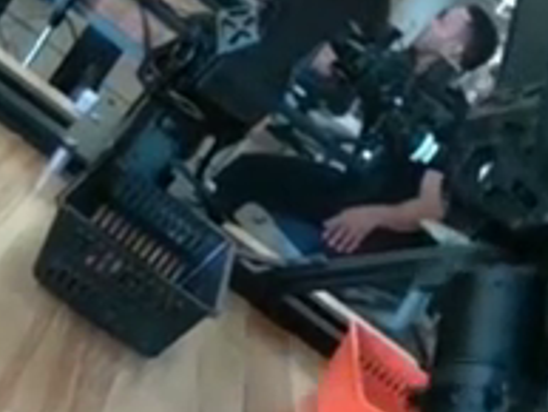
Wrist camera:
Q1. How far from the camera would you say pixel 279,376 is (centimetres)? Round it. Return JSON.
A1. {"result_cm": 68}

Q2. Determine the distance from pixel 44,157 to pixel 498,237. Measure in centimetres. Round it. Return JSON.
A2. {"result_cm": 41}

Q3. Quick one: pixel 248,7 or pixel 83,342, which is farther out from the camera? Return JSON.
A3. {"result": "pixel 248,7"}

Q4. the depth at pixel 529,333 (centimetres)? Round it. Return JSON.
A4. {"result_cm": 41}

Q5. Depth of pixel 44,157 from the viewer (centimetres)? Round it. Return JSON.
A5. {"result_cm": 73}

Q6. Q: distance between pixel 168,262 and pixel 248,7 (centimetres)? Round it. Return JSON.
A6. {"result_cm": 20}

